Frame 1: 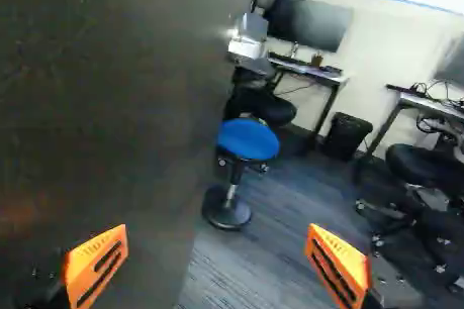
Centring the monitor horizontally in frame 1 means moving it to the left.
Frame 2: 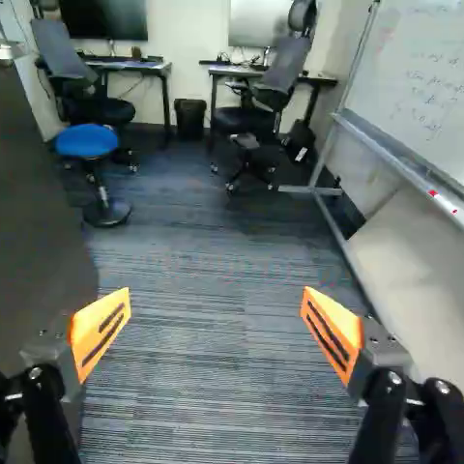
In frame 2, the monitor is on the left.
